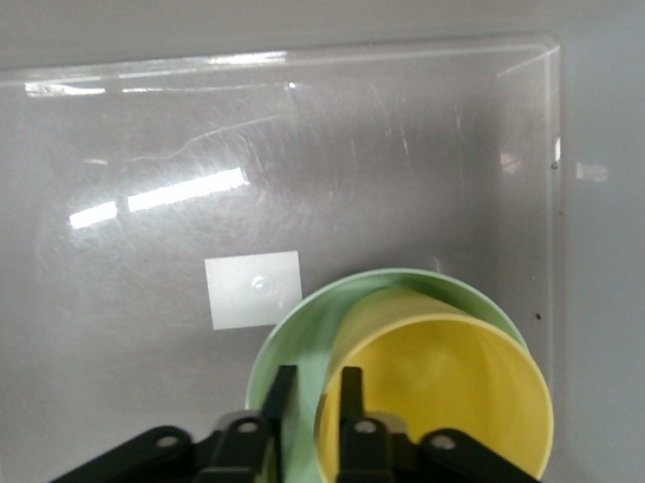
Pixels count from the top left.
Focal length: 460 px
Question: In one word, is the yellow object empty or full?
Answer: Empty

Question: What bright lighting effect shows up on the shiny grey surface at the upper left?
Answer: Glare from reflected light

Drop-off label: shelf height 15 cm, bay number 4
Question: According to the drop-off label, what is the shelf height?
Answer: The shelf height is 15 cm.

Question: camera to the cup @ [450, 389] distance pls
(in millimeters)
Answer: 209 millimetres.

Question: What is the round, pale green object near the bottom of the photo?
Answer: A bowl

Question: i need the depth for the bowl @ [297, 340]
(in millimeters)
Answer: It's 208 millimetres away.

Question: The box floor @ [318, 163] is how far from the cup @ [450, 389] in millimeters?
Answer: Somewhere around 122 millimetres.

